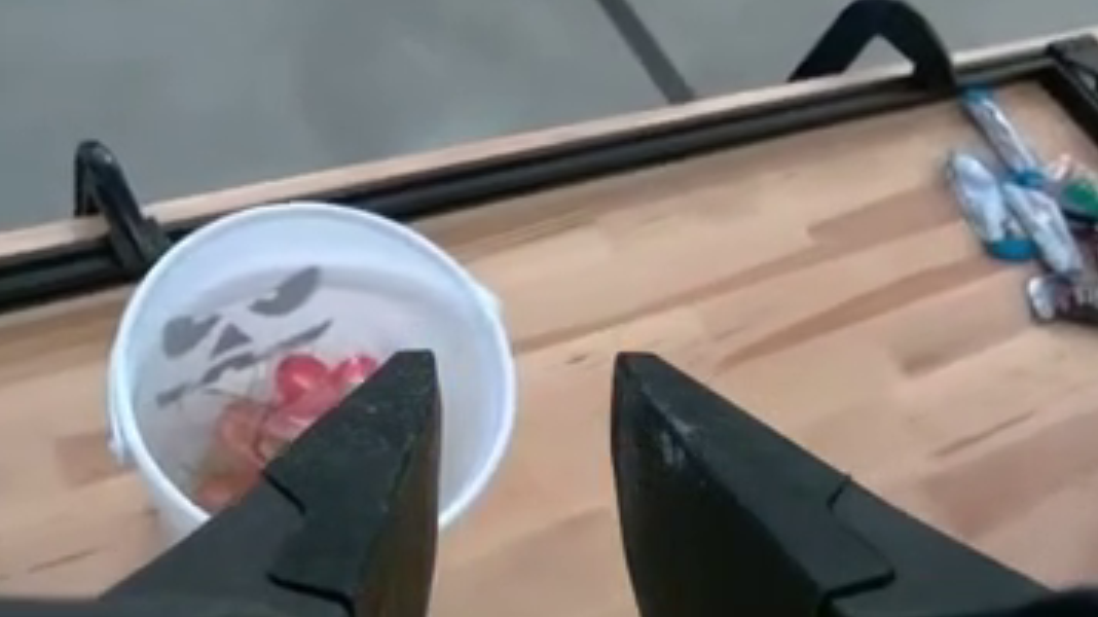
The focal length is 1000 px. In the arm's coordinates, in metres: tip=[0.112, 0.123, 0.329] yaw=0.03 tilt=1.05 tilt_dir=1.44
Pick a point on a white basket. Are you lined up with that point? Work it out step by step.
White basket: at (316, 362)
Where the gripper would land, going straight down: below the picture
Error right in the picture ~ 0.011 m
Error up in the picture ~ 0.183 m
Picture right, in the arm's axes = (cos(yaw), sin(yaw)) = (cos(0.03), sin(0.03)) = (1.000, 0.030)
Picture up, in the arm's axes = (-sin(yaw), cos(yaw)) = (-0.030, 1.000)
Move = error right * picture right + error up * picture up = 0.011 * (1.000, 0.030) + 0.183 * (-0.030, 1.000) = (0.006, 0.183) m
New position = tip + move = (0.112, 0.123) + (0.006, 0.183) = (0.118, 0.306) m
Distance to move = sqrt(0.006**2 + 0.183**2) = 0.183 m
Lined up (within 0.02 m)? 0.183 >= 0.02, so no
